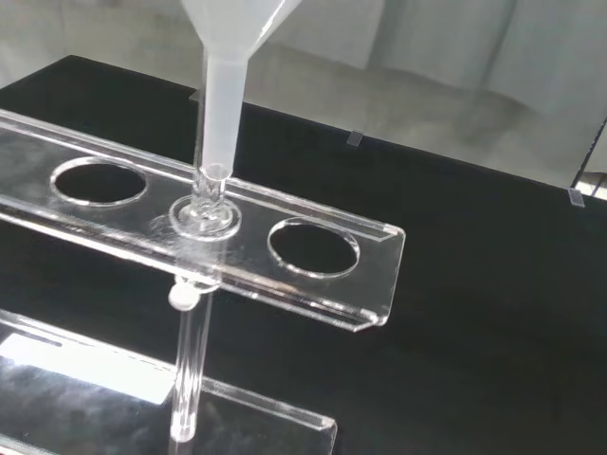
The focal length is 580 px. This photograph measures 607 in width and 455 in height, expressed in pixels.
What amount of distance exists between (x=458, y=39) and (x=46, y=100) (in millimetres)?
683

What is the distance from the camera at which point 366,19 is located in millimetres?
1003

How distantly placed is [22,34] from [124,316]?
3.515ft

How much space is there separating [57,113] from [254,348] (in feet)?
1.447

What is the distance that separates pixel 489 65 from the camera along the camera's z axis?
1.049 meters

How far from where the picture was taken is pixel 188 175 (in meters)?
0.311

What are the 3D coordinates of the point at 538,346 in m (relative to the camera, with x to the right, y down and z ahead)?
(0.212, 0.108, 0.535)

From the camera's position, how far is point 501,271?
2.039 feet

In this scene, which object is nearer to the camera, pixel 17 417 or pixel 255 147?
pixel 17 417

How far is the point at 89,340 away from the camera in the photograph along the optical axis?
441 mm

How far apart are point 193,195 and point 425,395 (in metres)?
0.280

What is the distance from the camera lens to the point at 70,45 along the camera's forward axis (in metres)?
1.258

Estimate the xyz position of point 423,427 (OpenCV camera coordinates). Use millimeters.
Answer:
(88, 150, 438)

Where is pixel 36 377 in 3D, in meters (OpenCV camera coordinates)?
(-0.187, 0.104, 0.406)

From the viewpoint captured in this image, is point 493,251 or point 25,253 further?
point 493,251

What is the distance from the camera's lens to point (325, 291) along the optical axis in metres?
0.256

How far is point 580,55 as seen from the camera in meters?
1.001

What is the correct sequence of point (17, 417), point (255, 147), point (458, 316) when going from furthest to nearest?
point (255, 147)
point (458, 316)
point (17, 417)

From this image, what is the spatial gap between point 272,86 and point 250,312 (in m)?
0.784

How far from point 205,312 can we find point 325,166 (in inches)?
17.51

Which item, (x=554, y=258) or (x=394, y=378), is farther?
(x=554, y=258)

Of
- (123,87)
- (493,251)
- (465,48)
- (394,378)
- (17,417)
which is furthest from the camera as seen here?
(465,48)

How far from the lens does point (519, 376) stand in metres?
0.499
